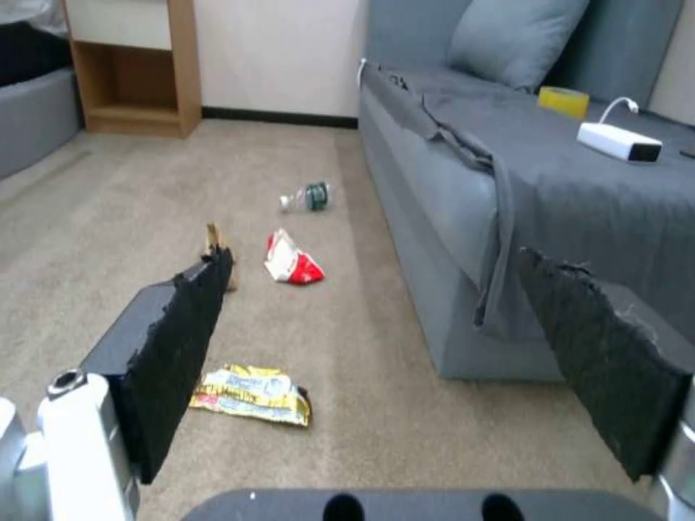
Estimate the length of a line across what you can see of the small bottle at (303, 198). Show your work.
Actual size ≈ 15.9 cm
Edge pixels: (280, 202), (330, 194)
Size in the image = sqrt((330 - 280)^2 + (202 - 194)^2) = 51 px
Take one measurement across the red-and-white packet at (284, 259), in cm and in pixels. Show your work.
Actual size ≈ 14.4 cm
Edge pixels: (268, 243), (308, 283)
Size in the image = sqrt((308 - 268)^2 + (283 - 243)^2) = 57 px
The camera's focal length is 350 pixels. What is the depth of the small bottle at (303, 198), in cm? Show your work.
Distance = focal length * actual size / size in the image = 350 * 15.9 / 51 = 109.1 cm
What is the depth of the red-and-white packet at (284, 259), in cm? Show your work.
Distance = focal length * actual size / size in the image = 350 * 14.4 / 57 = 88.4 cm
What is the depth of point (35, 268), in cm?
77.8
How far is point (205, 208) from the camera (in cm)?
107.7
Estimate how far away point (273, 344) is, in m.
0.675
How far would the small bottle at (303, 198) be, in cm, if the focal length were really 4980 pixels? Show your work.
Distance = focal length * actual size / size in the image = 4980 * 15.9 / 51 = 1552.6 cm
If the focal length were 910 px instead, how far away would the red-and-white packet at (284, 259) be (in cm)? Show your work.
Distance = focal length * actual size / size in the image = 910 * 14.4 / 57 = 229.9 cm
